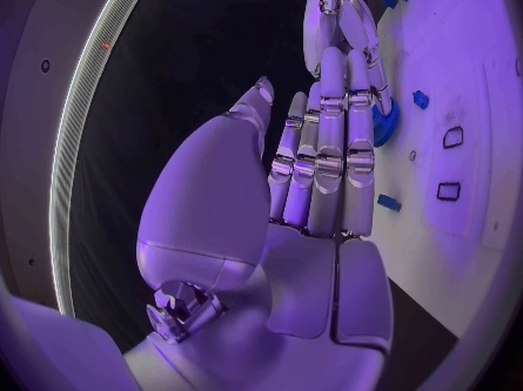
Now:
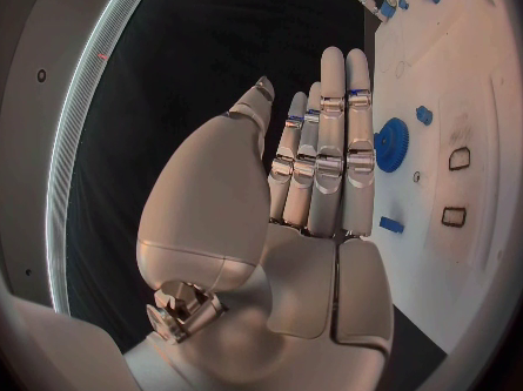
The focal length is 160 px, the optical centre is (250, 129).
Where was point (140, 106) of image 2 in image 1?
[144, 94]
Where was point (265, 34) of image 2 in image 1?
[268, 24]
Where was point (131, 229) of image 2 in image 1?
[134, 215]
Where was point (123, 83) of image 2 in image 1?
[127, 72]
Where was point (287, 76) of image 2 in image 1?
[290, 65]
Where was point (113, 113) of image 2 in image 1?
[117, 101]
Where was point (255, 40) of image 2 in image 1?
[259, 29]
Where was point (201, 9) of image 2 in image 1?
out of view
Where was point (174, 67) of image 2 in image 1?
[178, 55]
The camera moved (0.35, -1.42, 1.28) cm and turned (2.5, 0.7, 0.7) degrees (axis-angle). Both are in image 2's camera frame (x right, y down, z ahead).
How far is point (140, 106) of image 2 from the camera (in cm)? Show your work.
In image 1: (144, 94)
Lens distortion: too large to triangulate
Estimated depth ≈ 79.7 cm
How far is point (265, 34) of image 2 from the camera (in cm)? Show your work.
In image 1: (268, 24)
Lens distortion: too large to triangulate
Estimated depth ≈ 70.2 cm
